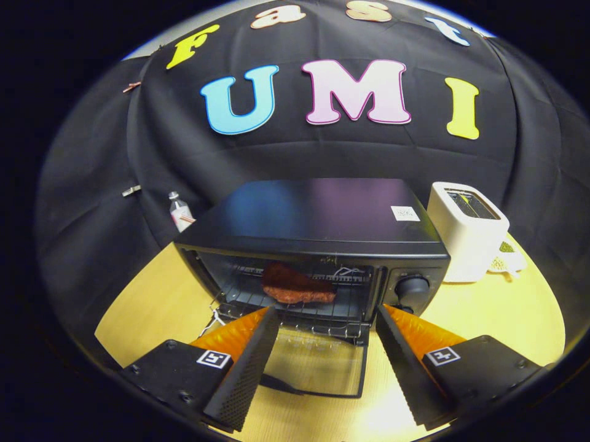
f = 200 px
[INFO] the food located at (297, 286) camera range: 267 mm
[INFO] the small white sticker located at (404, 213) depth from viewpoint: 203 mm
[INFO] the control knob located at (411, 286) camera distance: 153 mm
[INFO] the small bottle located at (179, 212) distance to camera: 527 mm
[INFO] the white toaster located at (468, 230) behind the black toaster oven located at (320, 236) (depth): 38 mm
